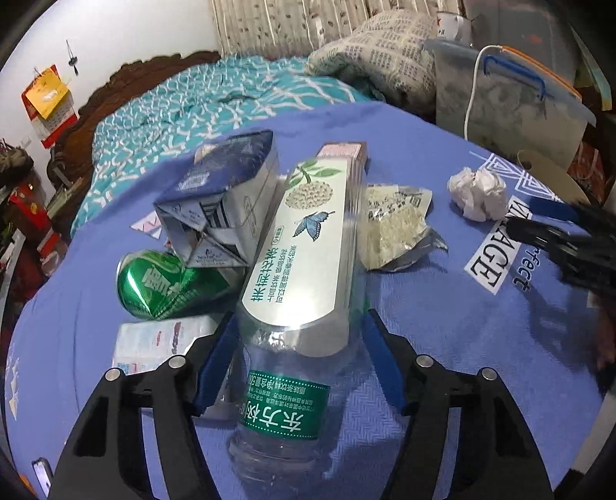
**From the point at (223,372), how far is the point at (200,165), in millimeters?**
106

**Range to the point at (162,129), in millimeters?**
779

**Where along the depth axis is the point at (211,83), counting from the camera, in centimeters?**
120.8

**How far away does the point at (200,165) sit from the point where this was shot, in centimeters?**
11.6

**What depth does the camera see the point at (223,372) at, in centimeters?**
8.5

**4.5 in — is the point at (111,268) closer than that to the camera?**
no

